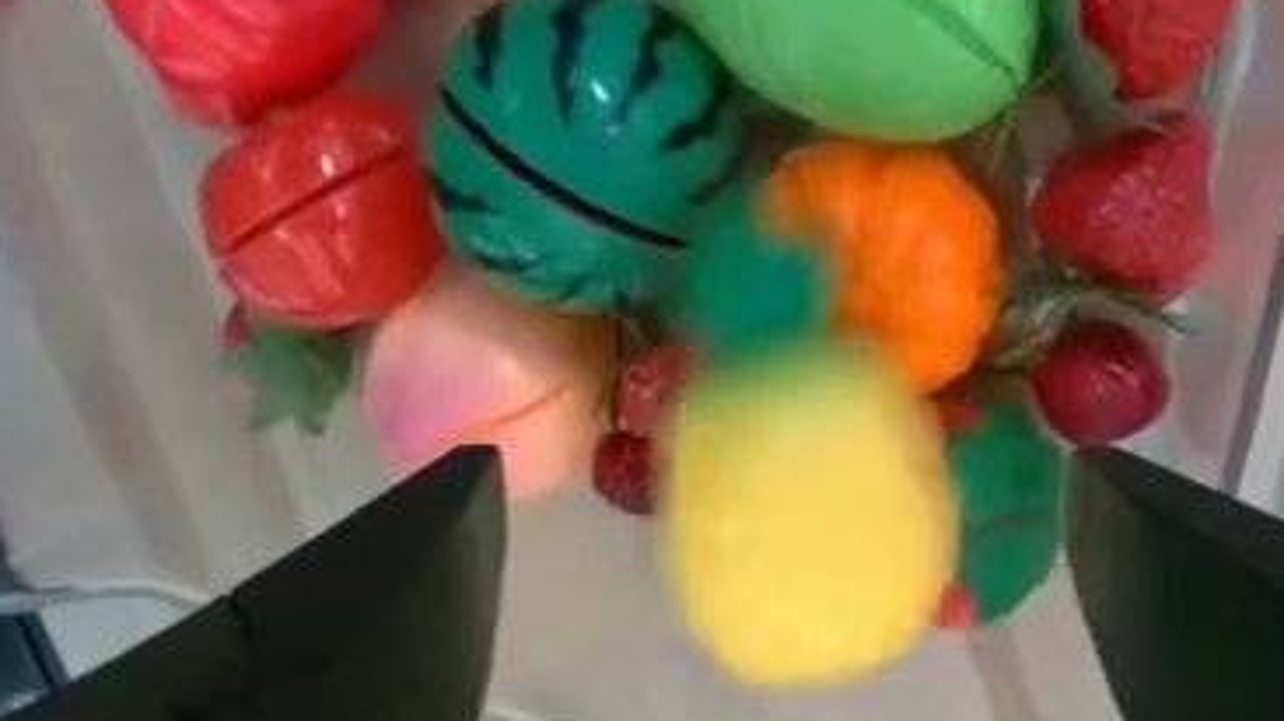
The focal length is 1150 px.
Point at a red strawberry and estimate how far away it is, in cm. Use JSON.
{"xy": [1121, 201], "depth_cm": 19.1}
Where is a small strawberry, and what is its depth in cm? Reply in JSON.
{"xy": [624, 449], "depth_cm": 24.4}
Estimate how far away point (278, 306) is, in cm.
24.5
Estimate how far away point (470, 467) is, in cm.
10.1
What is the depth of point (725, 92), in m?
0.211
